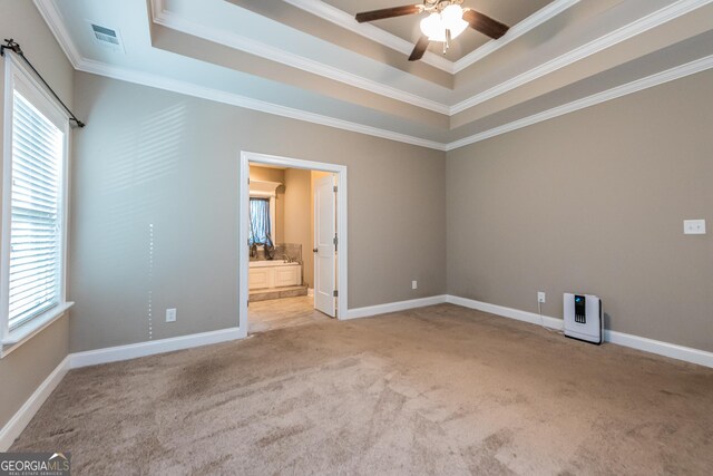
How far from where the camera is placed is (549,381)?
238 centimetres

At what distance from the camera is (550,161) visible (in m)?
3.80

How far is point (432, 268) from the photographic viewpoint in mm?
5031

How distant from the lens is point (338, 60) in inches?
124

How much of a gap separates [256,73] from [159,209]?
165 cm

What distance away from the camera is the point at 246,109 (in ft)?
11.4

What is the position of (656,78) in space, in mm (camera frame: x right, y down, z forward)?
(2903, -1541, 2914)

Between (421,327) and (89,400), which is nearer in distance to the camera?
(89,400)

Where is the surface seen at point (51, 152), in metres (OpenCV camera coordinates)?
(-2.31, -0.65, 2.29)

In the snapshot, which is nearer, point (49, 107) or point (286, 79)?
point (49, 107)

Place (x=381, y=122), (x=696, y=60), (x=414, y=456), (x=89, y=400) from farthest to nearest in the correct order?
(x=381, y=122), (x=696, y=60), (x=89, y=400), (x=414, y=456)

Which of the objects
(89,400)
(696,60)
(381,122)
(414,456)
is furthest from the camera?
(381,122)

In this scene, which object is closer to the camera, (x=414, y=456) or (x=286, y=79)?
(x=414, y=456)

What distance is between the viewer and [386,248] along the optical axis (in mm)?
4574

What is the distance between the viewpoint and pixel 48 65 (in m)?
2.16

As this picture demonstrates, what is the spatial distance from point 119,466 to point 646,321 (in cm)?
438

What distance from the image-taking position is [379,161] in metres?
4.52

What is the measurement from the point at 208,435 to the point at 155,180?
2.40 meters

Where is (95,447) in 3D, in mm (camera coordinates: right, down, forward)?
(-1427, 1144, 1646)

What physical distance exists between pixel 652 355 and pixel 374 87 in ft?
13.1

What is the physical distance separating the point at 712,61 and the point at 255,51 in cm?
408

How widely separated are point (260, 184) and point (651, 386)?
6.59 metres

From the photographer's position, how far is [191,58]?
2.66 meters
